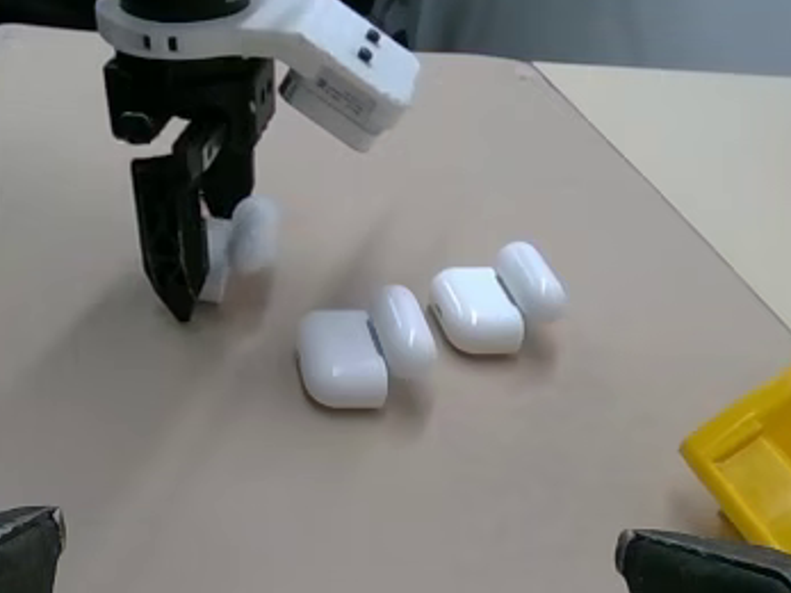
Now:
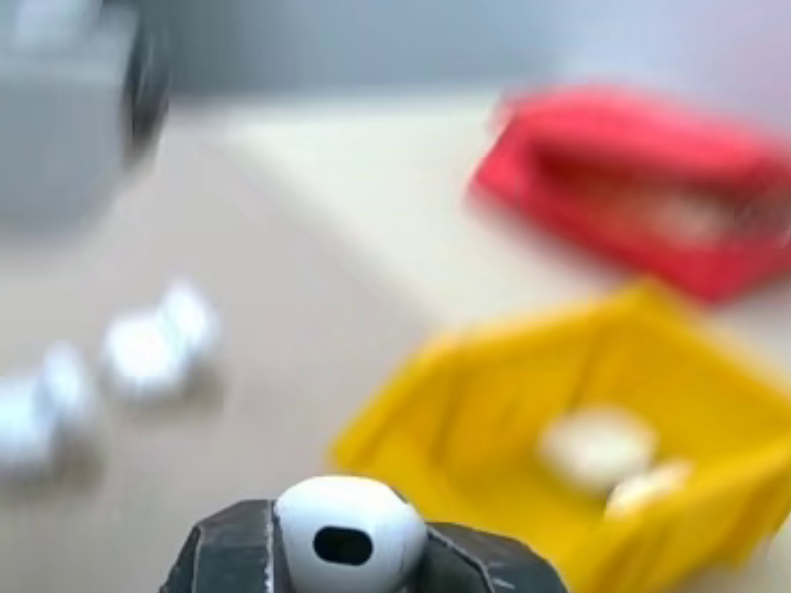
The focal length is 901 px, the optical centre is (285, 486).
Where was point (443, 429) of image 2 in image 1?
out of view
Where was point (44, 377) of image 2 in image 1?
[374, 315]
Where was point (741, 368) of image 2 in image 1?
out of view
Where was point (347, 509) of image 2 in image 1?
moved
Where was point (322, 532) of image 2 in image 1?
moved
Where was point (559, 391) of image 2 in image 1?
out of view
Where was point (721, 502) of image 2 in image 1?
out of view
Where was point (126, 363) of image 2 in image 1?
[460, 308]
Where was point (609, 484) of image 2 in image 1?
out of view
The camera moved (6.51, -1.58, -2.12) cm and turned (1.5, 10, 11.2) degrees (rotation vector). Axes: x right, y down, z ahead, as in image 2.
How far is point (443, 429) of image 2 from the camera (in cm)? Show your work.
In image 1: out of view, so can't triangulate
Estimated depth ≈ 37.1 cm
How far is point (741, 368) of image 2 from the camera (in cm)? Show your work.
In image 1: out of view, so can't triangulate
Estimated depth ≈ 37.5 cm
